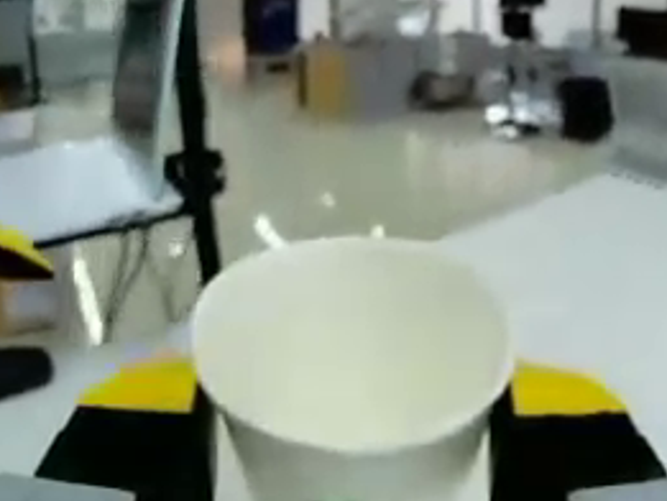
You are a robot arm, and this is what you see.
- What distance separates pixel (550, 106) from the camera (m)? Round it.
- Looks like 4.90 metres.
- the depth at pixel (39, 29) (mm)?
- Looks like 5597 millimetres.
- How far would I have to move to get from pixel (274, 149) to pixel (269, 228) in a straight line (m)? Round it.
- Just about 1.74 metres.
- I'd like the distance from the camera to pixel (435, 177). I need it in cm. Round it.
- It's about 380 centimetres away.
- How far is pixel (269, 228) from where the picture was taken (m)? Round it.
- The depth is 3.09 metres.
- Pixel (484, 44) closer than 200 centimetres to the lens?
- No.
